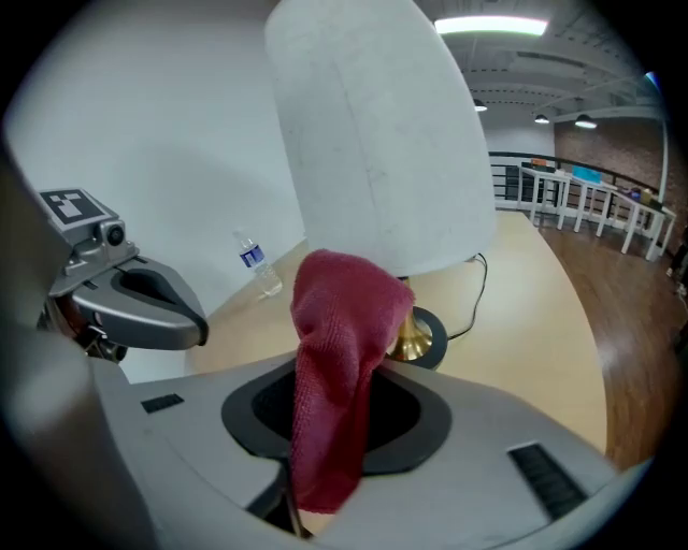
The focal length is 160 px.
> What's the depth to the nubby red cloth at x=338, y=321?
about 76 mm
> From where the camera is, is pixel x=209, y=149 the more distant one compared to pixel x=286, y=185?
nope
> I need the actual distance from pixel x=430, y=294 to the nubby red cloth at x=338, y=321, not the on-screen one.
about 315 mm
> Looking at this photo, what's the depth of pixel x=227, y=138?
about 464 mm
> Quick one: depth of pixel x=210, y=223?
about 495 mm
> How far do you reckon pixel x=248, y=345 is from pixel x=227, y=138?
about 769 mm
